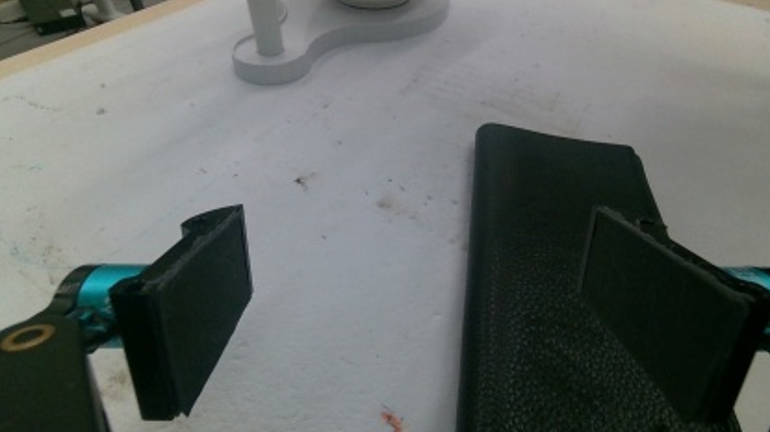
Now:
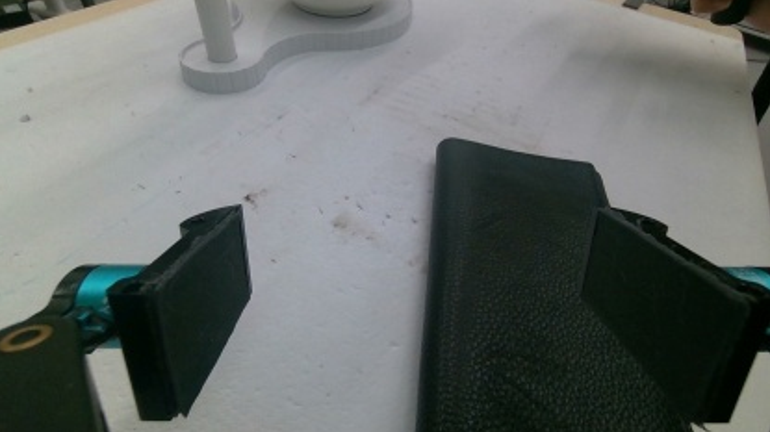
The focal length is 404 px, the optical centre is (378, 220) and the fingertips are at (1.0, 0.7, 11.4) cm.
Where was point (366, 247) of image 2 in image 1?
[409, 225]
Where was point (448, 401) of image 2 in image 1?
[489, 362]
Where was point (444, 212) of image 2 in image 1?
[482, 194]
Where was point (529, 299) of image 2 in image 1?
[567, 273]
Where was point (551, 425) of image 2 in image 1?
[588, 387]
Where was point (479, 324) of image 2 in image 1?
[519, 295]
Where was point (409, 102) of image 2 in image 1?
[447, 90]
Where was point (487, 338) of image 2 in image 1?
[526, 308]
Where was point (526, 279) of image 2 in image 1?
[563, 254]
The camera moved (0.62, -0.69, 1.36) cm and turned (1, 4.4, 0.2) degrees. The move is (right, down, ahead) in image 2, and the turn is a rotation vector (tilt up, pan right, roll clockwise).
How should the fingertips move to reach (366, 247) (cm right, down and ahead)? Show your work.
Match in image 1: (409, 225)
Lens distortion: small
Corrected for the turn = (409, 225) rotated by (-1, -4.4, -0.2) degrees = (378, 232)
Parallax in y = 232 - 247 = -15 px
Pixels from centre = 232 - 220 = 12 px
Depth = (focal length * move down - pixels from centre * move ahead) / parallax = (404 * (-0.69) - 12 * 1.36) / (-15) = (-278.76 - 16.32) / (-15) = -295.08 / (-15) = 19.7 cm
Right of the camera = (x - centre x) * depth / focal length = (366 - 378) * 19.7 / 404 = -0.6 cm
Down from the camera = (y - centre y) * depth / focal length = (247 - 220) * 19.7 / 404 = 1.3 cm
Offset = (right, down, depth) - fingertips = (-0.6, 1.3, 19.7) - (1.0, 0.7, 11.4) = (-1.6, 0.6, 8.3) cm
Between the fingers? no
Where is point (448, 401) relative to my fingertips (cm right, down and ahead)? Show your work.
Match in image 1: (489, 362)
Lens distortion: small
Corrected for the turn = (489, 362) rotated by (-1, -4.4, -0.2) degrees = (457, 367)
Parallax in y = 367 - 401 = -34 px
Pixels from centre = 367 - 220 = 147 px
Depth = (focal length * move down - pixels from centre * move ahead) / parallax = (404 * (-0.69) - 147 * 1.36) / (-34) = (-278.76 - 199.92) / (-34) = -478.68 / (-34) = 14.1 cm
Right of the camera = (x - centre x) * depth / focal length = (448 - 378) * 14.1 / 404 = 2.4 cm
Down from the camera = (y - centre y) * depth / focal length = (401 - 220) * 14.1 / 404 = 6.3 cm
Offset = (right, down, depth) - fingertips = (2.4, 6.3, 14.1) - (1.0, 0.7, 11.4) = (1.4, 5.6, 2.7) cm
Between the fingers? no
